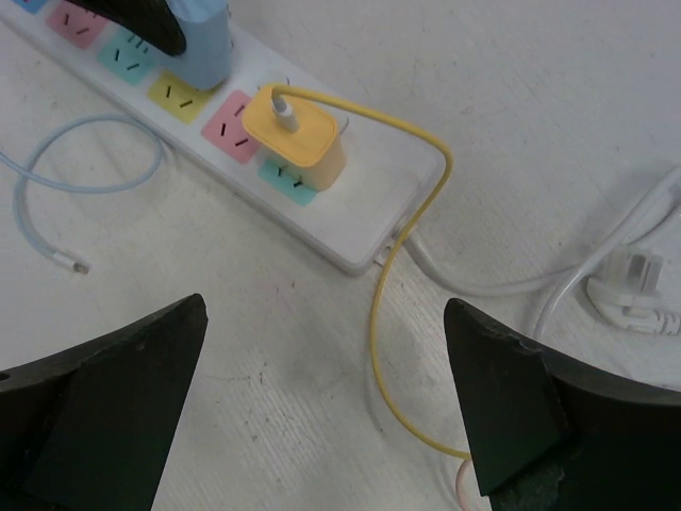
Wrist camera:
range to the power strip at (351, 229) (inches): 9
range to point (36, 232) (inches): 10
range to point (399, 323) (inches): 9
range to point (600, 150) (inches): 10
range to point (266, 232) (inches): 10
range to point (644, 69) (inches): 10
